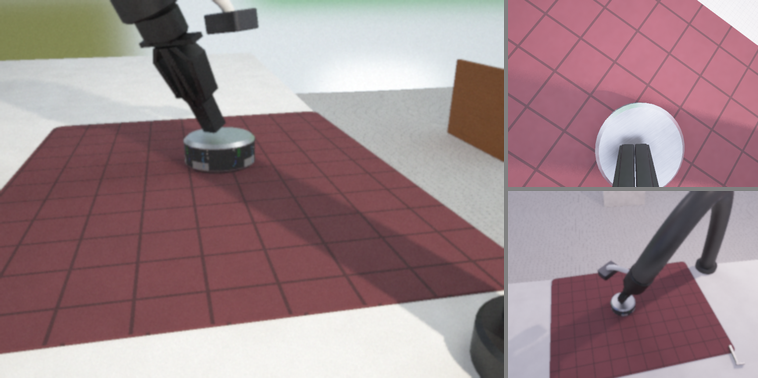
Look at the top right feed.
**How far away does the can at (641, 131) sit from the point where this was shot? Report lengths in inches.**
~4.4 inches

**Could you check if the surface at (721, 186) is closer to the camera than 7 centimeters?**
no

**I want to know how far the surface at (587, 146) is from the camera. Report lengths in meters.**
~0.139 meters

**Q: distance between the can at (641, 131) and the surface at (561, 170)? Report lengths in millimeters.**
~104 millimeters

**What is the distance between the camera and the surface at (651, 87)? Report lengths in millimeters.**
~151 millimeters

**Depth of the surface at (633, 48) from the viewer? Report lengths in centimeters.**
~15.2 centimeters

